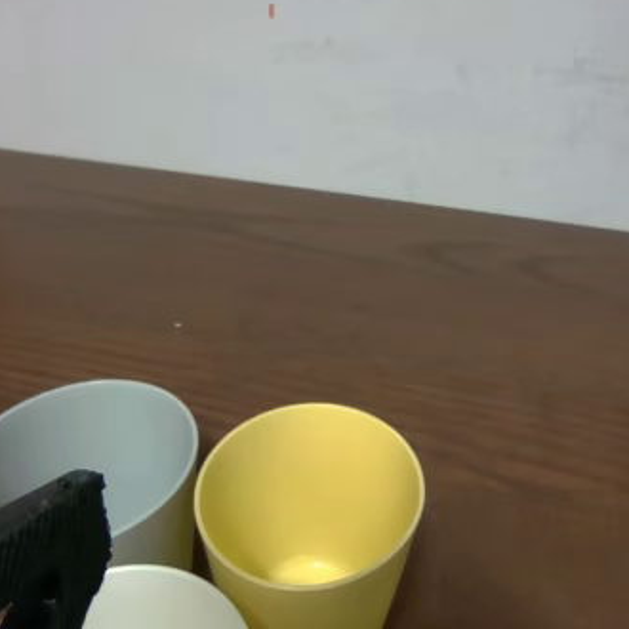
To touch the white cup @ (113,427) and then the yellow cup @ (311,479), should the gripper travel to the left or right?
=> right
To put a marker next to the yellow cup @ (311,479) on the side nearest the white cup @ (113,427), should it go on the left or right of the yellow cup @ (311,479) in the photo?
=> left
